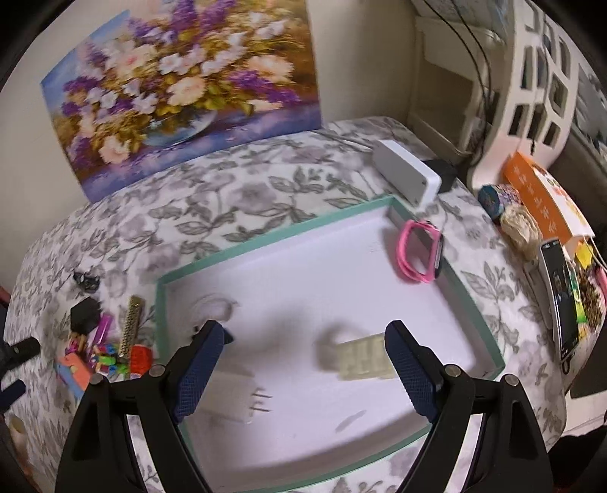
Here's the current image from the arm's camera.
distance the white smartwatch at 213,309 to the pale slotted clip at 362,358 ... 156mm
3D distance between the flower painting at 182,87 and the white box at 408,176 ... 411mm
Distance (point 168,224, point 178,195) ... 67mm
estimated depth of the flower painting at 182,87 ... 293mm
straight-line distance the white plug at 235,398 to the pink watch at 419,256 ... 230mm
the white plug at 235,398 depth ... 155mm
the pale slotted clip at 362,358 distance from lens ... 158mm
